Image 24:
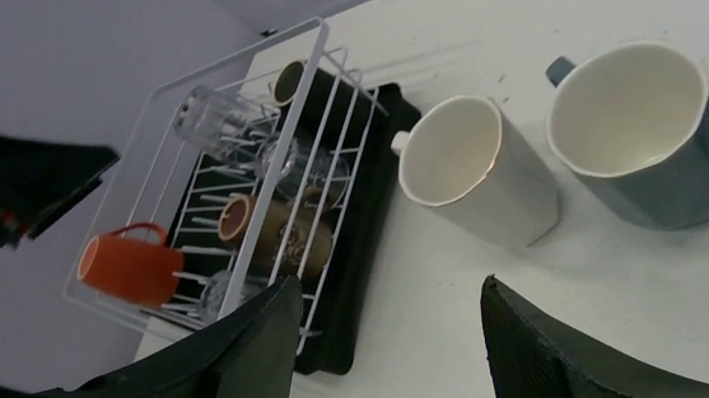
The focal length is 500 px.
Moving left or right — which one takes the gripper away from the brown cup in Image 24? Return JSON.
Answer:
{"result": "right"}
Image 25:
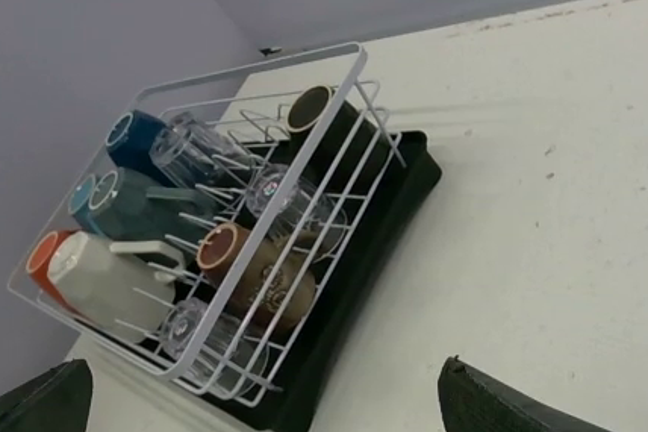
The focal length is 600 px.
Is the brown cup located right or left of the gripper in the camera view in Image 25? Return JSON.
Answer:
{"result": "left"}
